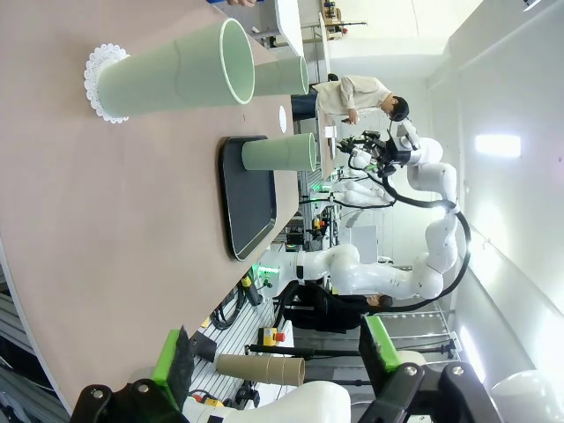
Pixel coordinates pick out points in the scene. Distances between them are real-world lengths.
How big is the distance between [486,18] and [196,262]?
3.695 metres

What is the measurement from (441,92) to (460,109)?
592 mm

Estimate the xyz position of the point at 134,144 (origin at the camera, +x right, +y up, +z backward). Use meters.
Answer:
(-0.181, 0.087, -0.354)

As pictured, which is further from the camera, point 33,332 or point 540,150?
point 540,150

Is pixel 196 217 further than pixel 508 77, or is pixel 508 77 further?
pixel 508 77

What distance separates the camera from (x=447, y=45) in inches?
133.87

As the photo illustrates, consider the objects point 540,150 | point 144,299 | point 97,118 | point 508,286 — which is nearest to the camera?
point 97,118

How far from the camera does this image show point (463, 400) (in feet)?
0.262

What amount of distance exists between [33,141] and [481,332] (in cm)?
404.0

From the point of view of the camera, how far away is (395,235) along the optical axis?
4619 millimetres

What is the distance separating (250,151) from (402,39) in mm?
3903

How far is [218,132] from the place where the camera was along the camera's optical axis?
1.871ft

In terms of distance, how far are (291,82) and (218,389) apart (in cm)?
87.7

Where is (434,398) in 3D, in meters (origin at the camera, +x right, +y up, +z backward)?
(0.055, -0.066, -0.093)

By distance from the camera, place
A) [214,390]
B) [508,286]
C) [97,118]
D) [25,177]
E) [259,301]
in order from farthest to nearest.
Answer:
[508,286] > [259,301] > [214,390] > [97,118] > [25,177]

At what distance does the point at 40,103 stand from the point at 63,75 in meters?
0.042

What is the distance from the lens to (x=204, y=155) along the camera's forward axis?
527mm

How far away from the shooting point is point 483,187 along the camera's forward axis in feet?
10.220

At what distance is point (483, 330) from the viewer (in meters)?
2.985

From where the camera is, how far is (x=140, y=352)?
1.182 feet

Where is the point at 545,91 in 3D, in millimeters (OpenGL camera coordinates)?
(2112, 1001, -1780)

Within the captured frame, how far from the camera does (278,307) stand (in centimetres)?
144.7

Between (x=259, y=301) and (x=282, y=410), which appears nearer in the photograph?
(x=282, y=410)
